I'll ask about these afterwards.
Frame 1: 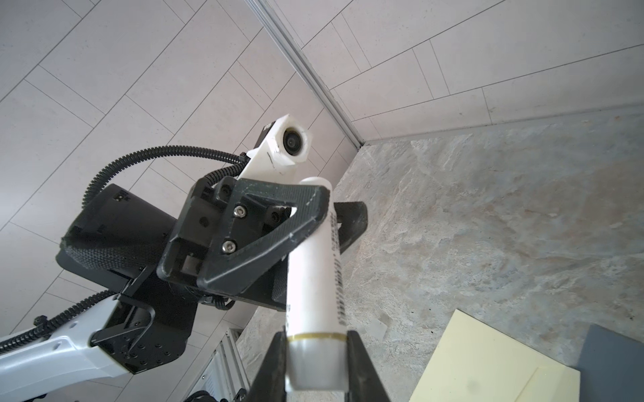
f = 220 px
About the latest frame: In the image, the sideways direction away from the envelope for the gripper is left.
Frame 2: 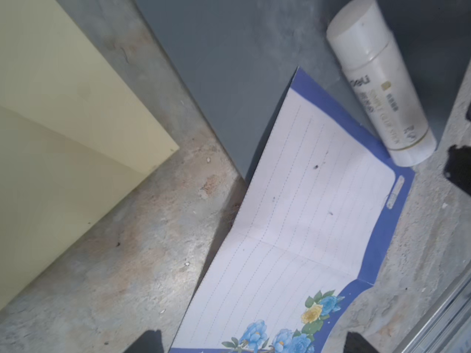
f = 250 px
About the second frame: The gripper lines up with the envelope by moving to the left.
